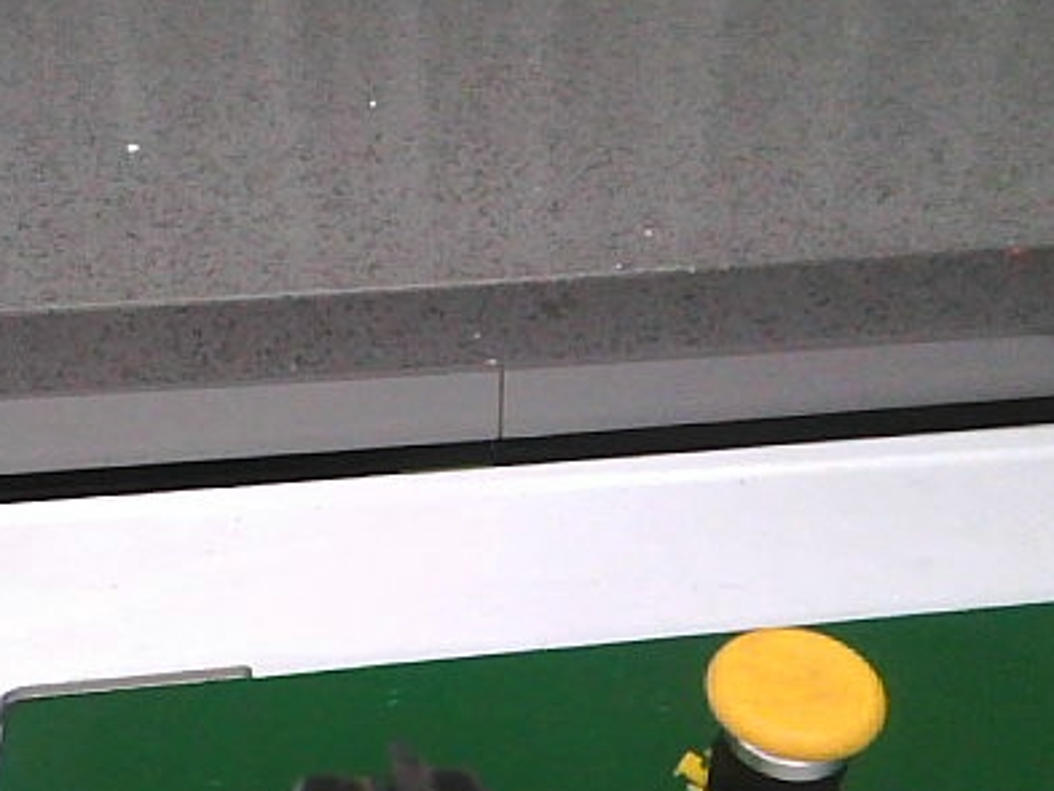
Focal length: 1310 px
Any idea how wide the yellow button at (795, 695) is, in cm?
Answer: 3.8 cm
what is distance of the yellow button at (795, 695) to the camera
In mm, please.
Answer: 299 mm
